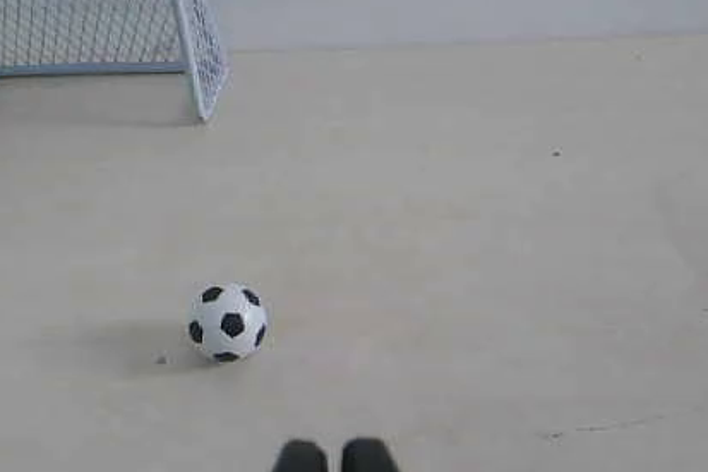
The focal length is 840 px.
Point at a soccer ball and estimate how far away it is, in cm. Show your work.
Location: (227, 326)
Opposite edges: (189, 322), (266, 322)
Size in pixels = 266 − 189 = 77 px
Real size ≈ 3.5 cm
Depth = focal length × real size ÷ size in pixels = 840 × 3.5 ÷ 77 = 38.2 cm
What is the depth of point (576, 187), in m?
0.495
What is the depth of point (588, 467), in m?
0.330
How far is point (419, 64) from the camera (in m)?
0.658
